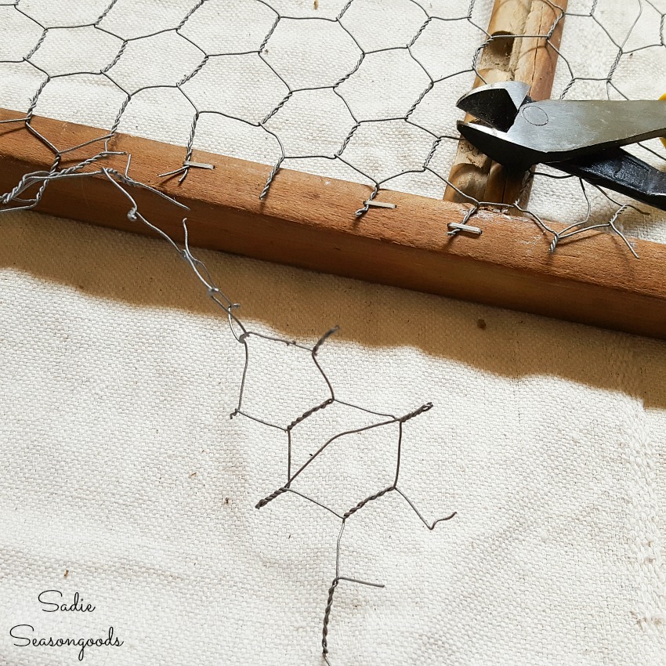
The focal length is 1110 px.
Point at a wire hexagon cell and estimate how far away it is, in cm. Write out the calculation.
Location: (237, 87)
Endpoints: (183, 84), (288, 91)
Apparent span = √((288 − 183)² + (91 − 84)²) = 105 px
Real span ≈ 3.5 cm
Distance from the camera = focal length × real span ÷ apparent span = 1110 × 3.5 ÷ 105 = 37.0 cm
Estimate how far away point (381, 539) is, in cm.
30.6
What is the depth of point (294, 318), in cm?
33.2
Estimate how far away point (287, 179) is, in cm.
31.8
